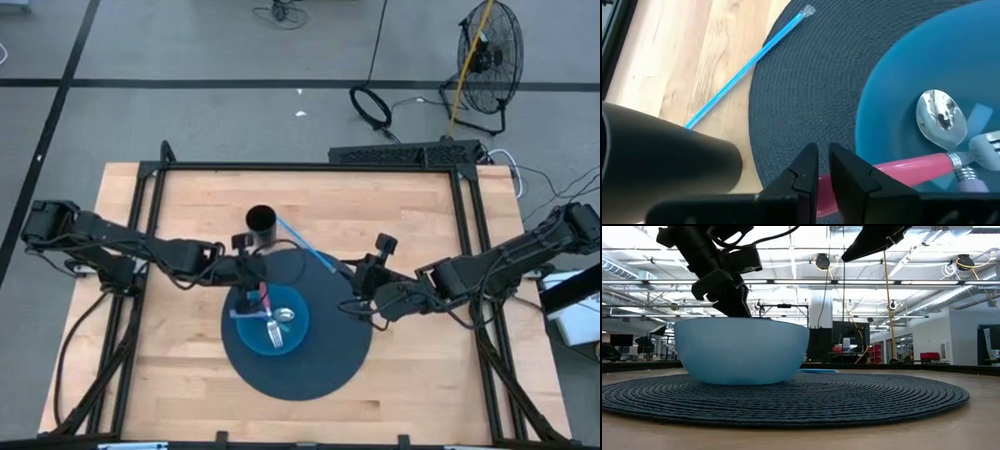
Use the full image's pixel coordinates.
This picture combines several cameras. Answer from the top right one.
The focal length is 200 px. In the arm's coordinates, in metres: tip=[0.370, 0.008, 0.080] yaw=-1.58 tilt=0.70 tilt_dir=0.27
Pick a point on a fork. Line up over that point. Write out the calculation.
Fork: pixel (981, 150)
Where the gripper would land: (834, 162)
Offset right in the image ≈ 0.108 m
Offset up in the image ≈ 0.004 m
Image right, in the arm's axes = (cos(yaw), sin(yaw)) = (cos(-1.58), sin(-1.58)) = (-0.009, -1.000)
Image up, in the arm's axes = (-sin(yaw), cos(yaw)) = (1.000, -0.009)
Move = offset right · image right + offset up · image up = 0.108 · (-0.009, -1.000) + 0.004 · (1.000, -0.009) = (0.003, -0.108) m
Goal = tip + move = (0.370, 0.008) + (0.003, -0.108) = (0.373, -0.100) m
Length of the move = √(0.003² + (-0.108)²) = 0.108 m
Lined up already (within 0.02 m)? 0.108 ≥ 0.02, so no
